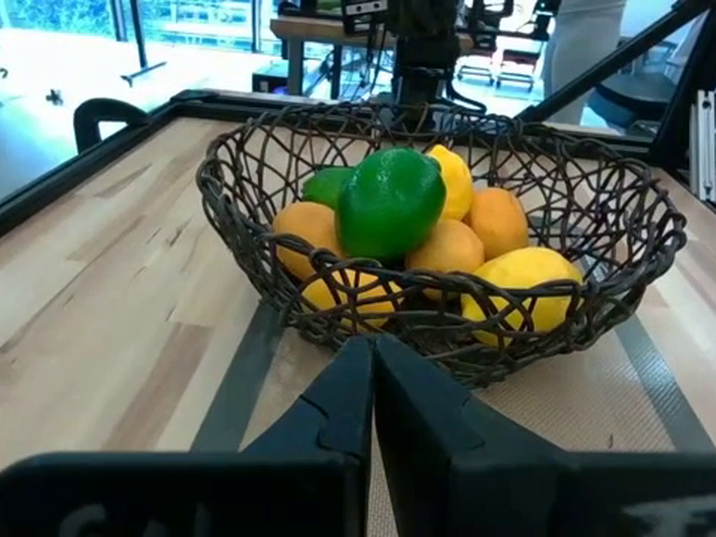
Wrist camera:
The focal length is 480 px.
- Q: distance between the surface at <300, 249> and the surface at <518, 66>?
(A) 1387.5 cm
(B) 2360.4 cm
(C) 479.4 cm
(D) 815.6 cm
- (C)
- Q: distance between the surface at <385, 282> and the surface at <402, 64>?
(A) 31.8 cm
(B) 94.8 cm
(C) 54.9 cm
- (C)
- Q: distance between the surface at <367, 376> and the surface at <589, 234>?
(A) 74.2 cm
(B) 36.0 cm
(C) 8.5 cm
(D) 17.5 cm
- (B)
- How far does the surface at <300, 249> lie from the point of view of this shot?
(A) 42.6 cm
(B) 12.0 cm
(C) 80.2 cm
(D) 22.6 cm
- (D)
- Who is nearer to the camera, the surface at <367, 376> or the surface at <385, 282>?
(A) the surface at <385, 282>
(B) the surface at <367, 376>
- (B)
- What's the distance from my viewpoint to the surface at <402, 64>?
(A) 202.5 cm
(B) 117.7 cm
(C) 348.2 cm
(D) 68.5 cm
- (D)
